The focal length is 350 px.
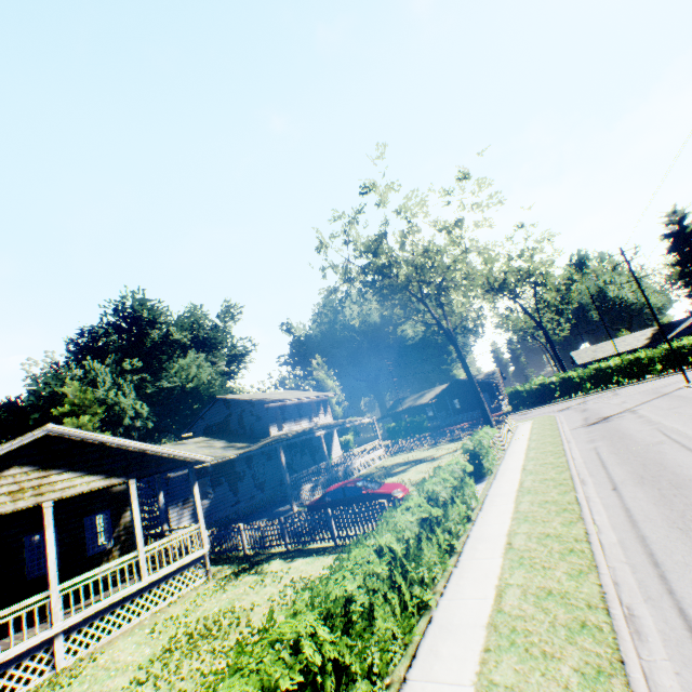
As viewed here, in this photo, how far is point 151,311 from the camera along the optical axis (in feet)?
148

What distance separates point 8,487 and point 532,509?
15663mm

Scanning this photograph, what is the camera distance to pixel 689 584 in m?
5.97

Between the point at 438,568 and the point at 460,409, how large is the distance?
180ft

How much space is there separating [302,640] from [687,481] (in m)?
11.7

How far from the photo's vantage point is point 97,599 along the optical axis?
1163 centimetres

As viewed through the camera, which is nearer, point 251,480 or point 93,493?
point 93,493

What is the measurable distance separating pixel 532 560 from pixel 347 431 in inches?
2218

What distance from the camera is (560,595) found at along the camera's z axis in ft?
21.3

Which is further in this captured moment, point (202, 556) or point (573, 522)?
point (202, 556)

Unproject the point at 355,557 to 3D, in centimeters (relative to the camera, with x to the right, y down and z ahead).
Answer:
(18, 424, 693)

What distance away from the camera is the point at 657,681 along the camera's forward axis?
4453 millimetres

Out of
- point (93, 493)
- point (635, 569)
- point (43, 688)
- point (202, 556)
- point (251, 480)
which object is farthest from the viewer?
point (251, 480)

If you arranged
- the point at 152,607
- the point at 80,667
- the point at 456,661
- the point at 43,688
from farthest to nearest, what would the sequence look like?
the point at 152,607 → the point at 80,667 → the point at 43,688 → the point at 456,661

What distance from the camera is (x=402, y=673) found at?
18.7 ft

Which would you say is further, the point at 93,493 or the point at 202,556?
the point at 93,493

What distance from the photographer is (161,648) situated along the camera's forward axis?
359 inches

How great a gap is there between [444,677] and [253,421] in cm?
2766

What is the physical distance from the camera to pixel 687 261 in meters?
58.9

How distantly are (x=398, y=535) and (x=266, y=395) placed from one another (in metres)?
29.3

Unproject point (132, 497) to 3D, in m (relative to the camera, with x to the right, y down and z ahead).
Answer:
(-7.72, 5.49, 12.51)

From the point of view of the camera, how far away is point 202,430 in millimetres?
34375

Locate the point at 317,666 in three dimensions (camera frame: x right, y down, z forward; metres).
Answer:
(-0.37, 4.16, 4.49)
